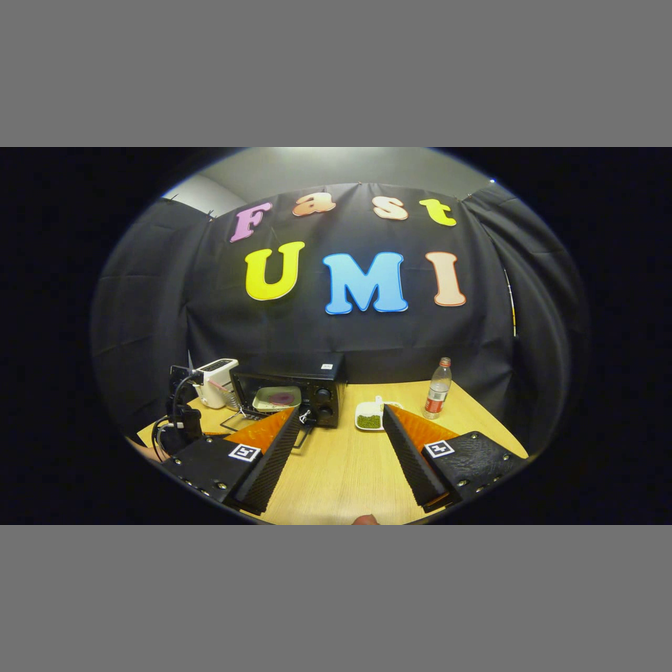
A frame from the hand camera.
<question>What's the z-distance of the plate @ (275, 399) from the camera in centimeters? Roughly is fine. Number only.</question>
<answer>46</answer>
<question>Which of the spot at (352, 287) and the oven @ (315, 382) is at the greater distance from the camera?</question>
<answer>spot at (352, 287)</answer>
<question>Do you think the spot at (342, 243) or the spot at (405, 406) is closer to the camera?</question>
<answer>spot at (405, 406)</answer>
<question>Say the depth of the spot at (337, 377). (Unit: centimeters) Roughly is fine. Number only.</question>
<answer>41</answer>
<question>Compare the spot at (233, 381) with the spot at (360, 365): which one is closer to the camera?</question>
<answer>spot at (233, 381)</answer>
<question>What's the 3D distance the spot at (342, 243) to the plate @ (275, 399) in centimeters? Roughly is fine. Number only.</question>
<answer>75</answer>
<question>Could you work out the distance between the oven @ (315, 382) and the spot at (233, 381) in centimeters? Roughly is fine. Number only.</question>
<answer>26</answer>
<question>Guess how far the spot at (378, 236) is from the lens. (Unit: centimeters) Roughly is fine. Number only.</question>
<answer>62</answer>
